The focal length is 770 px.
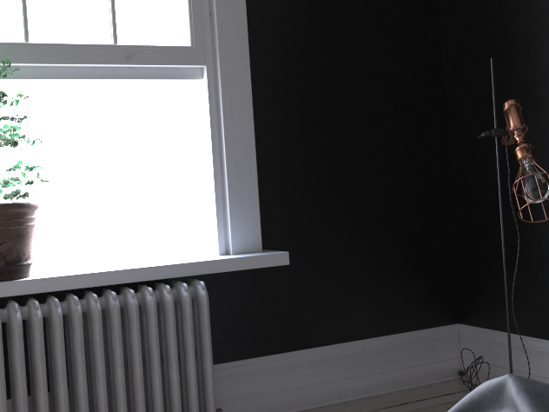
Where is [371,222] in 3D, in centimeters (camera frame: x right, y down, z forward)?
(57, 9, 457)

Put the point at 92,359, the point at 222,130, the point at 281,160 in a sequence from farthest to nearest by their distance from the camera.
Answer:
the point at 281,160, the point at 222,130, the point at 92,359

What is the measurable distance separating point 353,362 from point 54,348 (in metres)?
1.82

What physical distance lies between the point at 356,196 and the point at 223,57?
1.16m

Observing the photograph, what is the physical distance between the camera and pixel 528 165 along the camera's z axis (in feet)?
10.5

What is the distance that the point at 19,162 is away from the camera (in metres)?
3.53

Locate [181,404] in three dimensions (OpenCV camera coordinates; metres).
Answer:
(-0.46, 0.98, 3.80)

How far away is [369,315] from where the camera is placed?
14.9 ft

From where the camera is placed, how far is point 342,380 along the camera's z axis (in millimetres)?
4427

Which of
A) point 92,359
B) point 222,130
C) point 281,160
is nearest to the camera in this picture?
point 92,359

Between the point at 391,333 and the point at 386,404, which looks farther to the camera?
the point at 391,333

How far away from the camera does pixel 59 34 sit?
12.0 feet

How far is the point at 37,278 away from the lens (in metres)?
3.40

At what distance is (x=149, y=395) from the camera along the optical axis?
144 inches

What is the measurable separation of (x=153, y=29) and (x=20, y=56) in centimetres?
69

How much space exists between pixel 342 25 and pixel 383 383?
210cm

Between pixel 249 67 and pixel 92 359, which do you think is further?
pixel 249 67

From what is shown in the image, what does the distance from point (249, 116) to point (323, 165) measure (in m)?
0.60

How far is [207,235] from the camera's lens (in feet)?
14.3

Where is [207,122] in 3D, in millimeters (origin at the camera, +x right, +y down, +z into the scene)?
(-353, -435, 4023)

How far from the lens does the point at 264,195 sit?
167 inches

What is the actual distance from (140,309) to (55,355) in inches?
19.5

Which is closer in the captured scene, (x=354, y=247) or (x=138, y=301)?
(x=138, y=301)
